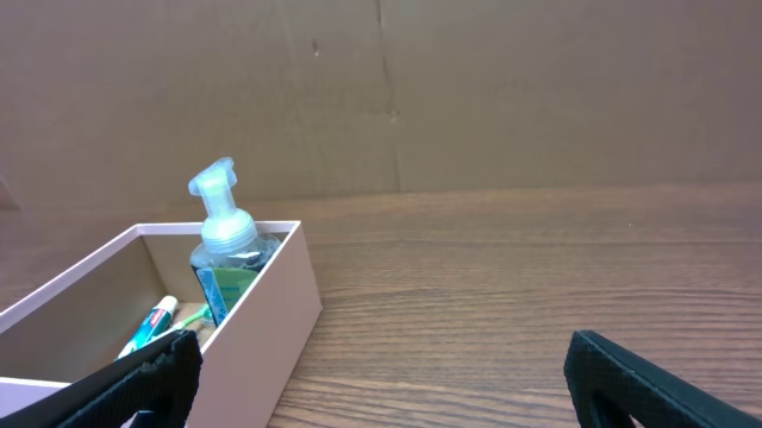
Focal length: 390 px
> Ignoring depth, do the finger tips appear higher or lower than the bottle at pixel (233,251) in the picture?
In the picture, the finger tips appear lower than the bottle at pixel (233,251).
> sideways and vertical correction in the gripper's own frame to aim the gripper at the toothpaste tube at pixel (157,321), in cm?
The gripper should go 22.1cm to the left and 18.8cm down.
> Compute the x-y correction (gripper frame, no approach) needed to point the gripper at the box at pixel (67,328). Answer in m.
The alignment correction needed for the box at pixel (67,328) in the gripper's frame is 0.267m to the left and 0.155m down.
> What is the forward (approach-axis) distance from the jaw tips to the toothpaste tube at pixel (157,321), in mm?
230mm or so.
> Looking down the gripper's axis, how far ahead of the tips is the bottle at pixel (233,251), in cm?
That'd be 19.8cm.
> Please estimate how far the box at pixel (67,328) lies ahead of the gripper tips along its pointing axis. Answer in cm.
Looks like 18.2cm.
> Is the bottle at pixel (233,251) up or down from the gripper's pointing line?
For pointing at the bottle at pixel (233,251), the required vertical shift in gripper coordinates is down.
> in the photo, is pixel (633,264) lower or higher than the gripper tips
In the photo, pixel (633,264) appears higher than the gripper tips.
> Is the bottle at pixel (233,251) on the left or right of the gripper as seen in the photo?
Left, judging by the image.
